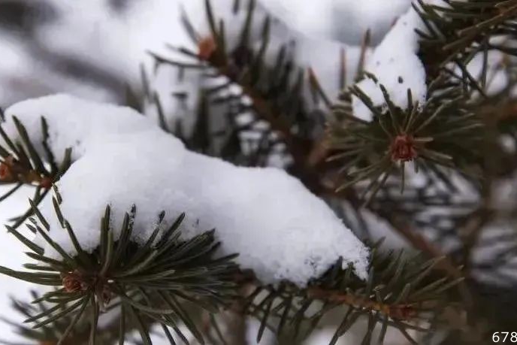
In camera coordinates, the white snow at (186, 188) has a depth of 22 cm.
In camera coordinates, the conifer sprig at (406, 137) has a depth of 21 cm.
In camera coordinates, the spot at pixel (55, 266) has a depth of 19 cm.
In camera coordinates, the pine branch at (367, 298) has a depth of 21 cm.
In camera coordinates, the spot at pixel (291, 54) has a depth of 29 cm.
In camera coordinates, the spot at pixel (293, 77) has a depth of 30 cm.
